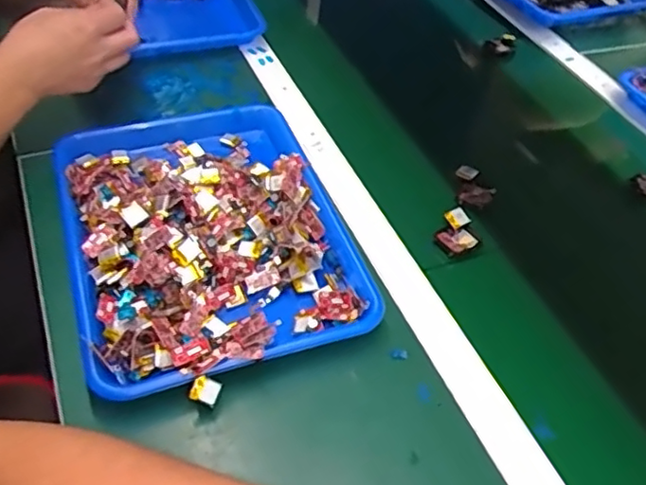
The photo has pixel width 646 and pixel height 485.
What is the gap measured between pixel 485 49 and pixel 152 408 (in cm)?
67.9

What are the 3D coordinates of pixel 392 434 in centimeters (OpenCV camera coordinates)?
(5.5, 15.2, 49.6)

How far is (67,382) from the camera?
28.83 inches

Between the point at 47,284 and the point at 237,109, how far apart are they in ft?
0.961

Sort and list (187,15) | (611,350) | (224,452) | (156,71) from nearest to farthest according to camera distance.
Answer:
1. (224,452)
2. (611,350)
3. (156,71)
4. (187,15)

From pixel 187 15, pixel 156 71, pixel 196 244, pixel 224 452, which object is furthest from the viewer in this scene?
pixel 187 15

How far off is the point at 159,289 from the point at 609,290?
51.1cm

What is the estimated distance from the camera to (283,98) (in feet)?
2.495

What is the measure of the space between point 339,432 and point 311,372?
2.06 inches

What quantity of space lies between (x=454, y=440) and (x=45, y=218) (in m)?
0.489

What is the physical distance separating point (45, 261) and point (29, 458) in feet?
1.196

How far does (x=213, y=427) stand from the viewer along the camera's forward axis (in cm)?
48.5

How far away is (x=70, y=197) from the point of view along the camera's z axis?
1.965 feet

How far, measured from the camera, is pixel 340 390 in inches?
20.06

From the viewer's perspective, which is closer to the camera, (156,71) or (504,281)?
(504,281)

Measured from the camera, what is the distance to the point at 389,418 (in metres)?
0.504

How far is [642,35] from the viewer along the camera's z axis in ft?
3.245

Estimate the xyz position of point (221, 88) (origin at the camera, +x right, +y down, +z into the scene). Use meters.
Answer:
(-0.130, -0.196, 0.798)

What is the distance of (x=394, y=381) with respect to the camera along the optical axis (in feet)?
1.708

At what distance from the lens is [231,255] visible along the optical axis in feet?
1.830

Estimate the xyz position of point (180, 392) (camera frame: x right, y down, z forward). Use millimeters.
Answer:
(-109, 115, 481)

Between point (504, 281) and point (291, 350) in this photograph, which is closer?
point (291, 350)

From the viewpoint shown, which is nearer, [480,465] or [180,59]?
[480,465]
